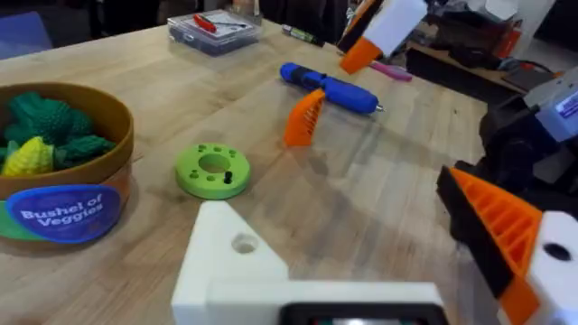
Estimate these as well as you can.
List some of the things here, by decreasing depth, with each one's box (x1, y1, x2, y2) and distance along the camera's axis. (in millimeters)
1. green marker: [282, 24, 324, 47]; 938 mm
2. pink pen: [369, 61, 413, 82]; 859 mm
3. clear plastic box: [168, 10, 261, 56]; 739 mm
4. blue electric screwdriver: [280, 62, 383, 114]; 617 mm
5. green round disc: [175, 144, 250, 200]; 383 mm
6. brown toy bushel bucket: [0, 83, 134, 248]; 242 mm
7. yellow toy corn: [2, 136, 54, 176]; 233 mm

